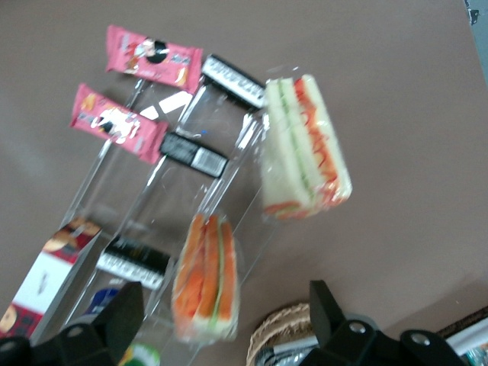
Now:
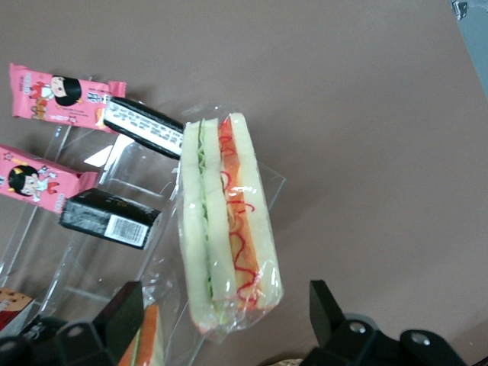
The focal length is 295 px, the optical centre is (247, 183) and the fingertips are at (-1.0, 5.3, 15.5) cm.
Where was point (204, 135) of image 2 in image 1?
[284, 88]
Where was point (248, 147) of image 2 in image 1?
[320, 98]
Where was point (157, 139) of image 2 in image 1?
[241, 91]
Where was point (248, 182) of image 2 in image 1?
[323, 120]
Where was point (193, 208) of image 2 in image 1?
[284, 134]
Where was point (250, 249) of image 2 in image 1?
[329, 161]
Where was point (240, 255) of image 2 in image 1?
[322, 164]
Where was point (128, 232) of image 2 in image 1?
[210, 163]
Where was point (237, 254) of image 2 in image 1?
[320, 163]
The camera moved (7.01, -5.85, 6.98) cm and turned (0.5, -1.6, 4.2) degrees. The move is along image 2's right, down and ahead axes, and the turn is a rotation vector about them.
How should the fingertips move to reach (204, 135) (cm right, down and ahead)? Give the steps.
In image 1: (284, 88)
Lens distortion: small
Without the rotation = (284, 88) rotated by (-0.5, 1.6, -4.2) degrees = (285, 88)
Parallax in x = 285 − 204 = 81 px
Pixels from centre = 285 − 247 = 38 px
Depth = (focal length × move right − pixels from centre × move ahead) ÷ parallax = (295 × 7.01 − 38 × 6.98) ÷ 81 = (2067.95 − 265.24) ÷ 81 = 1802.71 ÷ 81 = 22.3 cm
Right of the camera = (x − centre x) × depth ÷ focal length = (204 − 247) × 22.3 ÷ 295 = -3.3 cm
Down from the camera = (y − centre y) × depth ÷ focal length = (135 − 183) × 22.3 ÷ 295 = -3.6 cm
Offset = (right, down, depth) − fingertips = (-3.3, -3.6, 22.3) − (-1.0, 5.3, 15.5) = (-2.3, -8.9, 6.8) cm
Between the fingers? no
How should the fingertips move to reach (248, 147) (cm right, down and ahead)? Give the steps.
In image 1: (320, 98)
Lens distortion: small
Without the rotation = (320, 98) rotated by (-0.5, 1.6, -4.2) degrees = (322, 95)
Parallax in x = 322 − 248 = 74 px
Pixels from centre = 322 − 247 = 75 px
Depth = (focal length × move right − pixels from centre × move ahead) ÷ parallax = (295 × 7.01 − 75 × 6.98) ÷ 74 = (2067.95 − 523.5) ÷ 74 = 1544.45 ÷ 74 = 20.9 cm
Right of the camera = (x − centre x) × depth ÷ focal length = (248 − 247) × 20.9 ÷ 295 = 0.1 cm
Down from the camera = (y − centre y) × depth ÷ focal length = (147 − 183) × 20.9 ÷ 295 = -2.6 cm
Offset = (right, down, depth) − fingertips = (0.1, -2.6, 20.9) − (-1.0, 5.3, 15.5) = (1.1, -7.9, 5.4) cm
Between the fingers? no
